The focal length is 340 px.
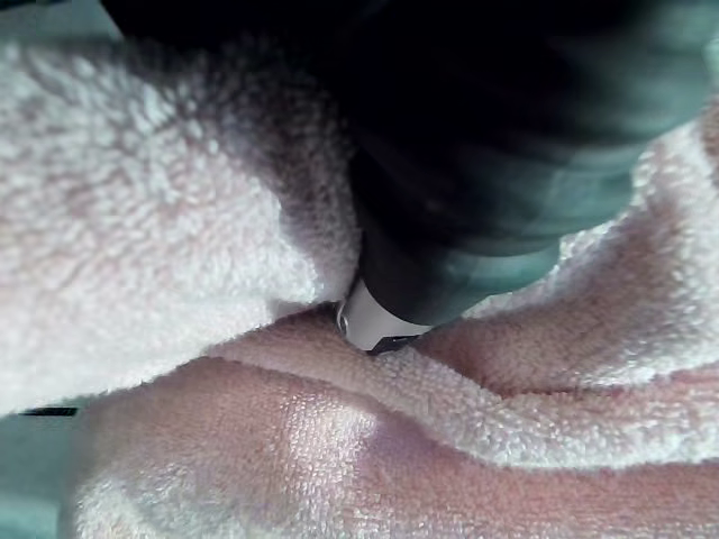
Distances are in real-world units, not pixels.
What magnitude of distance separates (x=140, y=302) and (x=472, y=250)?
0.234ft

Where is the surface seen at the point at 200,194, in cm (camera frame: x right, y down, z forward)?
(-3.5, -1.8, 7.0)

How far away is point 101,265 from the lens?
68 millimetres

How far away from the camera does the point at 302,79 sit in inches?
2.83

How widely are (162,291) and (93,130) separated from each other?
0.03 meters

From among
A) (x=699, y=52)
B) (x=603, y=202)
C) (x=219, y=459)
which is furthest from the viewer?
(x=219, y=459)

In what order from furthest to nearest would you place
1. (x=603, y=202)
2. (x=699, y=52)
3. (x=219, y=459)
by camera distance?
(x=219, y=459) → (x=603, y=202) → (x=699, y=52)

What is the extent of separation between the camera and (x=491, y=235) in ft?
0.20

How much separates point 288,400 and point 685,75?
0.10 meters

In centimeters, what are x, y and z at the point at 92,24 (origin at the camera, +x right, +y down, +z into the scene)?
(-6.3, -5.9, 7.6)

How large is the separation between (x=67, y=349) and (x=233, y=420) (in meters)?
0.05

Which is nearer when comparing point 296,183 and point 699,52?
point 699,52

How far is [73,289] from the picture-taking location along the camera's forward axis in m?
0.07

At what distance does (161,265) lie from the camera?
2.83 inches

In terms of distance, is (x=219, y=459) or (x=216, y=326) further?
(x=219, y=459)

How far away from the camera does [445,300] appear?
0.07 meters

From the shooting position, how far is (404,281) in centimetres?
6.7

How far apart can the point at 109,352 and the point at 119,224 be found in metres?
0.03

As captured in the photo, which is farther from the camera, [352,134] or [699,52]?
[352,134]

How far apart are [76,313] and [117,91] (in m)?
0.04

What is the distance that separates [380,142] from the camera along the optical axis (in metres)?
0.06

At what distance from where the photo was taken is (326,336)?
0.298ft

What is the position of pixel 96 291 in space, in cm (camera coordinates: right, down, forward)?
(-5.6, 0.2, 6.9)
